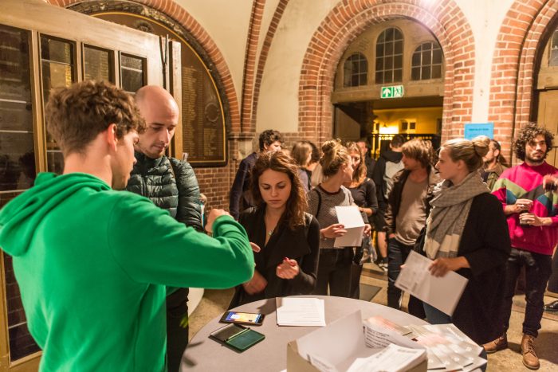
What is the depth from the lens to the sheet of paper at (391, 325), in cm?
149.5
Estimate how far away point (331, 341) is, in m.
1.044
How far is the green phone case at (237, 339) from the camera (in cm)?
146.3
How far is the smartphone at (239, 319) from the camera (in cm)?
161.7
